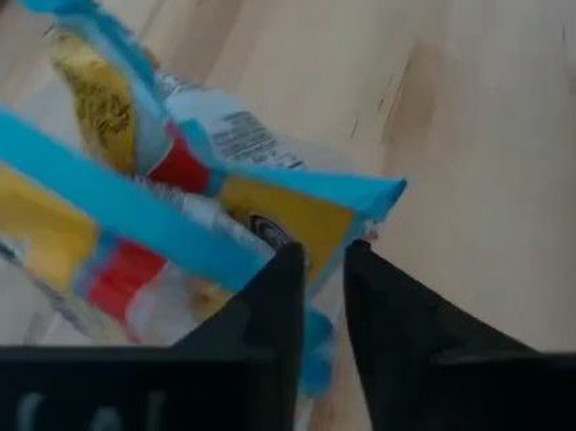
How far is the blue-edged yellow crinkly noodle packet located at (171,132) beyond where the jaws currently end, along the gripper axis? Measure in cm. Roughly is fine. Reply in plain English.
That'd be 1 cm.
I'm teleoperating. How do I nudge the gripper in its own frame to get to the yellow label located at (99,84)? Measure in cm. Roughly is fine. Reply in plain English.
Move the gripper 6 cm left, 4 cm up and 1 cm forward.
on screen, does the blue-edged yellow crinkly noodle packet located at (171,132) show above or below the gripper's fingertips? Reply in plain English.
The blue-edged yellow crinkly noodle packet located at (171,132) appears above the gripper's fingertips in the 2D image.
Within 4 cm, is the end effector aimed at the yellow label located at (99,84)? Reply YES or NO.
NO
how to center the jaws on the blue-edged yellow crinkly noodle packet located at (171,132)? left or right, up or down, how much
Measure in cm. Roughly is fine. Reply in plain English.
That's 4 cm left and 3 cm up.
